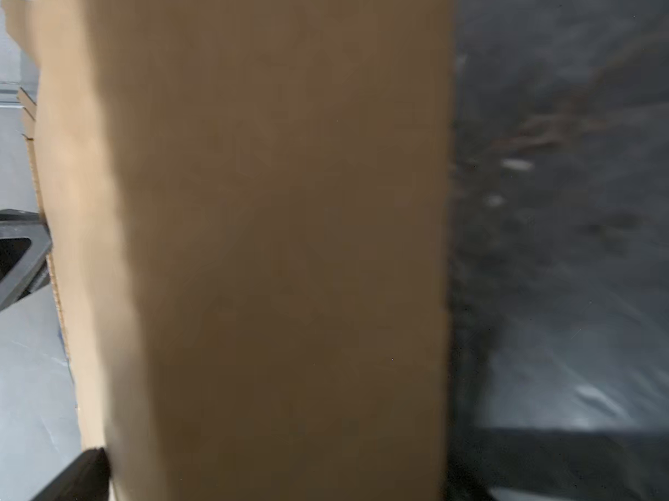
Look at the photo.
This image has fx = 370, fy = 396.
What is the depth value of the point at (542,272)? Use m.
0.078
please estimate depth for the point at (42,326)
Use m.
0.652
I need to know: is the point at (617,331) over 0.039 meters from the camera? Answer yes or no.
yes
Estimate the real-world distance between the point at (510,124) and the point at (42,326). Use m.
0.865
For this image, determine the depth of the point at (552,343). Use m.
0.079
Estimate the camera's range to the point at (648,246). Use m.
0.067
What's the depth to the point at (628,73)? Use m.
0.066
